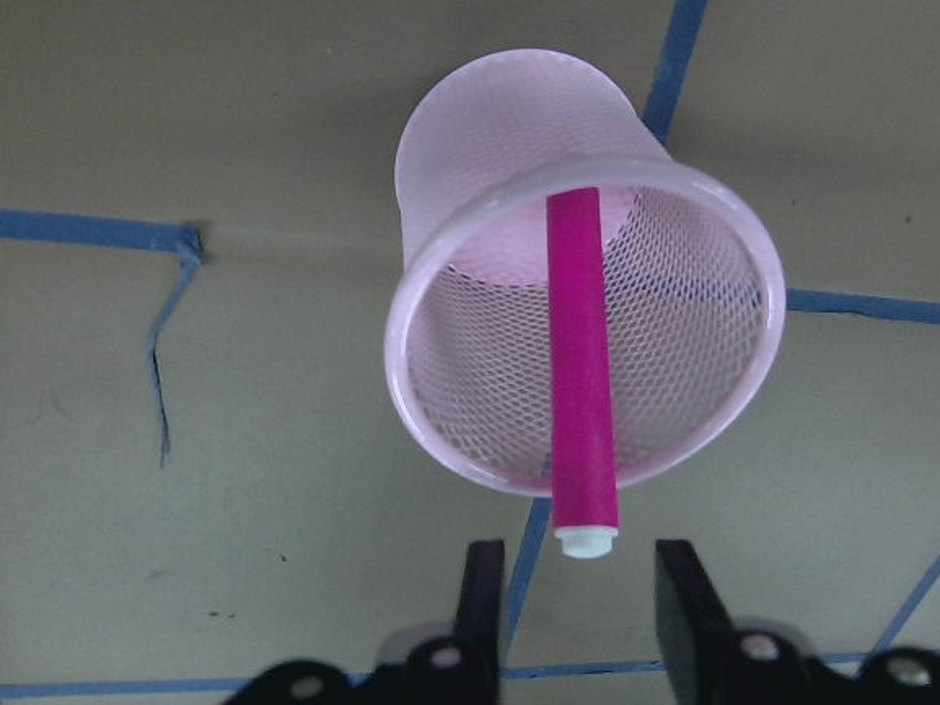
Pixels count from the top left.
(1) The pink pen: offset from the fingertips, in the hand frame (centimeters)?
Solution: 0.2 centimeters right, 3.9 centimeters up and 2.5 centimeters forward, gripper frame.
